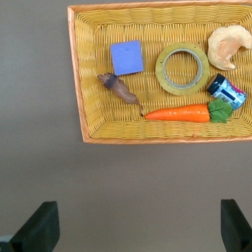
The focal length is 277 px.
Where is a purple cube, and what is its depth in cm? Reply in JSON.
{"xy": [126, 58], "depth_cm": 55.8}
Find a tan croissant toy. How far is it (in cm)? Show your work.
Location: (230, 46)
Edge pixels: (211, 64), (243, 27)
Apparent size = sqrt((243 - 211)^2 + (64 - 27)^2) = 49 px
Physical size: about 9.8 cm
Distance from the camera = focal length * physical size / apparent size = 277 * 9.8 / 49 = 55.4 cm
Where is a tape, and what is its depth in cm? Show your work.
Location: (161, 68)
Edge pixels: (155, 68), (209, 68)
Apparent size = 209 - 155 = 54 px
Physical size: about 11.2 cm
Distance from the camera = focal length * physical size / apparent size = 277 * 11.2 / 54 = 57.5 cm
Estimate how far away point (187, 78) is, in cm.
62.3
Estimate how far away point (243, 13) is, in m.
0.564
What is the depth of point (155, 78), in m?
0.626
